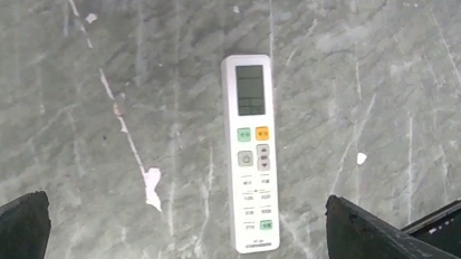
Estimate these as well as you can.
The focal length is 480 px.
- The slim white rectangular remote control @ column 247, row 69: how long? Use a full sentence.
- A ruler laid along the slim white rectangular remote control @ column 247, row 69 would read about 14.7 centimetres.
- Check whether the slim white rectangular remote control @ column 247, row 69 measures more than 2 centimetres from side to side. Return a boolean.
- True
- depth from camera for the chipped white scratch @ column 149, row 173
Use a full sentence.
- The distance between the lens and the chipped white scratch @ column 149, row 173 is 36.6 centimetres.
- Estimate the camera's range to the slim white rectangular remote control @ column 247, row 69. Use a full sentence.
- From where the picture was taken, the slim white rectangular remote control @ column 247, row 69 is about 36.1 centimetres away.
